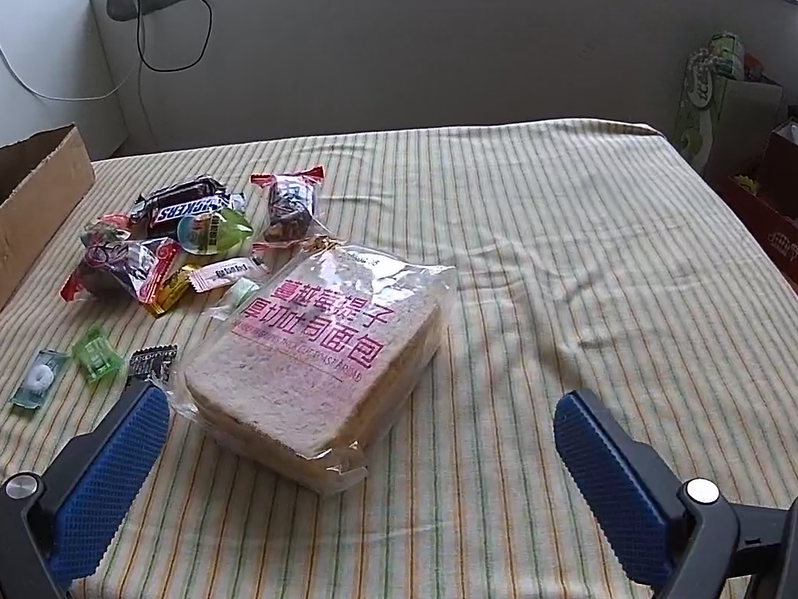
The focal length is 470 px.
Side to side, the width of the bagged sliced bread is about 9 cm.
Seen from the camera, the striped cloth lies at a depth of 14 cm.
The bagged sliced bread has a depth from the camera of 18 cm.
